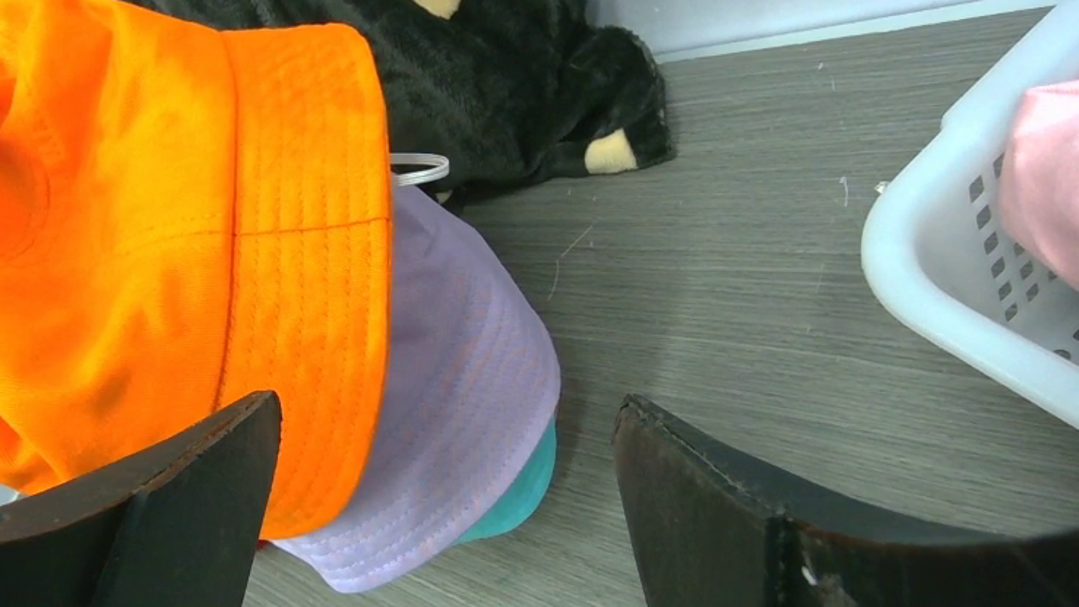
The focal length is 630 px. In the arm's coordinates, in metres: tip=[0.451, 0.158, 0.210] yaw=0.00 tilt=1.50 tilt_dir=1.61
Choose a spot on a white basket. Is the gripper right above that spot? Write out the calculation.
White basket: at (942, 293)
Going straight down, the gripper lands at: (668, 579)
Offset right in the image: about 0.120 m
Offset up in the image: about 0.042 m
Image right, in the arm's axes = (cos(yaw), sin(yaw)) = (cos(0.00), sin(0.00)) = (1.000, 0.000)
Image up, in the arm's axes = (-sin(yaw), cos(yaw)) = (0.000, 1.000)
Move = offset right * image right + offset up * image up = 0.120 * (1.000, 0.000) + 0.042 * (0.000, 1.000) = (0.120, 0.042) m
Target = tip + move = (0.451, 0.158) + (0.120, 0.042) = (0.571, 0.200) m
Length of the move = sqrt(0.120^2 + 0.042^2) = 0.127 m
Lined up (within 0.02 m)? 0.127 >= 0.02, so no
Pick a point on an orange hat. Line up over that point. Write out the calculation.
Orange hat: at (119, 190)
Going straight down, the gripper lands at: (668, 579)
Offset right in the image: about -0.094 m
Offset up in the image: about 0.084 m
Image right, in the arm's axes = (cos(yaw), sin(yaw)) = (cos(0.00), sin(0.00)) = (1.000, 0.000)
Image up, in the arm's axes = (-sin(yaw), cos(yaw)) = (0.000, 1.000)
Move = offset right * image right + offset up * image up = -0.094 * (1.000, 0.000) + 0.084 * (0.000, 1.000) = (-0.094, 0.084) m
Target = tip + move = (0.451, 0.158) + (-0.094, 0.084) = (0.357, 0.242) m
Length of the move = sqrt((-0.094)^2 + 0.084^2) = 0.126 m
Lined up to begin with (within 0.02 m)? 0.126 >= 0.02, so no
